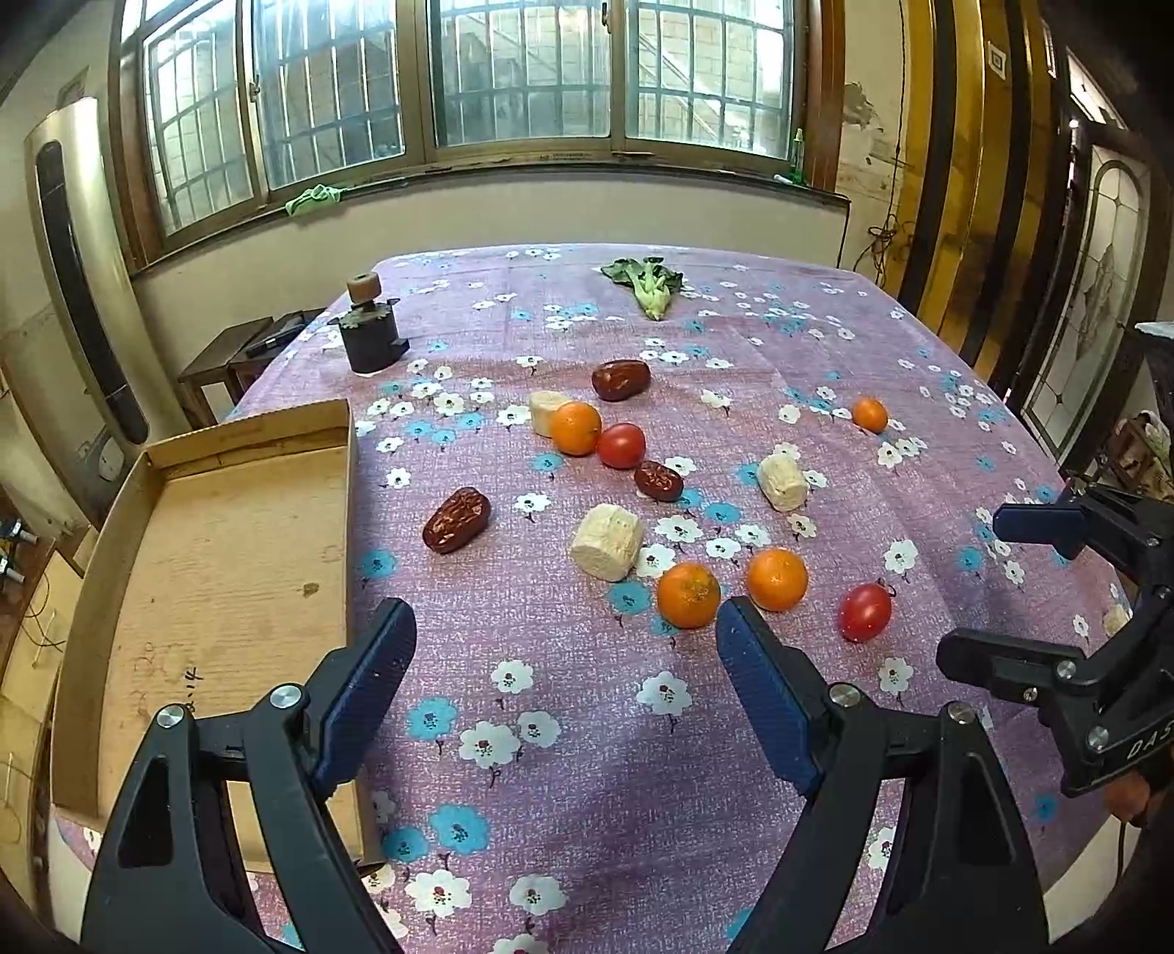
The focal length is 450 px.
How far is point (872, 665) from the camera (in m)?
0.19
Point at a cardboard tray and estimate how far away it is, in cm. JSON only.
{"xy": [213, 591], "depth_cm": 21.5}
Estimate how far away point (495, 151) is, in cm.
116.1
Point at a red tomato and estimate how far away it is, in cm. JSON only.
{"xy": [621, 445], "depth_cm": 29.1}
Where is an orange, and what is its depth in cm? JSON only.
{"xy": [776, 574], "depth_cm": 21.0}
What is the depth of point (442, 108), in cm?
106.9
